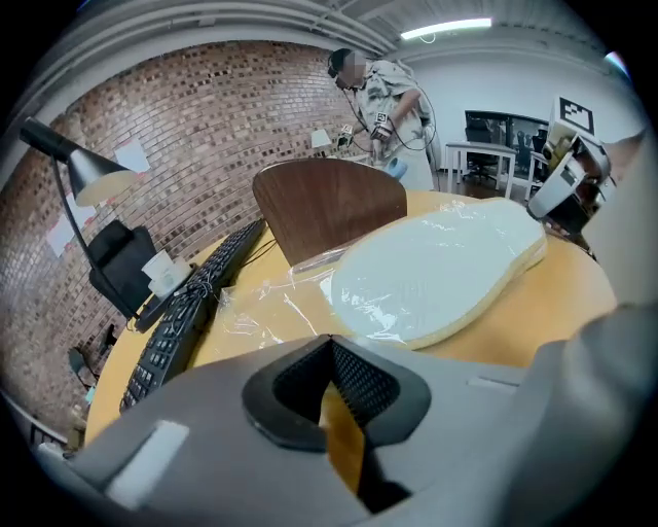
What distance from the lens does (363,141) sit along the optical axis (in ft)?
6.638

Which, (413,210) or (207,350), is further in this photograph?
(413,210)

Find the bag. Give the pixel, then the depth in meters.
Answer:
(261,308), 0.162 meters

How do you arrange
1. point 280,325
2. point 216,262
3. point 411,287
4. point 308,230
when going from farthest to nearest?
1. point 216,262
2. point 308,230
3. point 280,325
4. point 411,287

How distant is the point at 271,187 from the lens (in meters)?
0.133

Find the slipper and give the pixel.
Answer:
[443,272]

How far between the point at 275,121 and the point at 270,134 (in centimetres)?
14.6

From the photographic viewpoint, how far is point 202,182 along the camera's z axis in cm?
96.9

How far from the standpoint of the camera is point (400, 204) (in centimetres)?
16.2

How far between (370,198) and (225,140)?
1.542 m

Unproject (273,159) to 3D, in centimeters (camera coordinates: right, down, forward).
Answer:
(-51.8, -99.9, 131.3)

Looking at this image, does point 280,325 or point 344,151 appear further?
point 344,151

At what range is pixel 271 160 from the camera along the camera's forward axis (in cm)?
130.3

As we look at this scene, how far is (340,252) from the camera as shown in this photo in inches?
6.94

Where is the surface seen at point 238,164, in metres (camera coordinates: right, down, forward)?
(-0.778, -0.846, 1.113)

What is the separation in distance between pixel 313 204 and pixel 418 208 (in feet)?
0.666

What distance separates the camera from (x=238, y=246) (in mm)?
260

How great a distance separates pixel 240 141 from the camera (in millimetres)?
1048
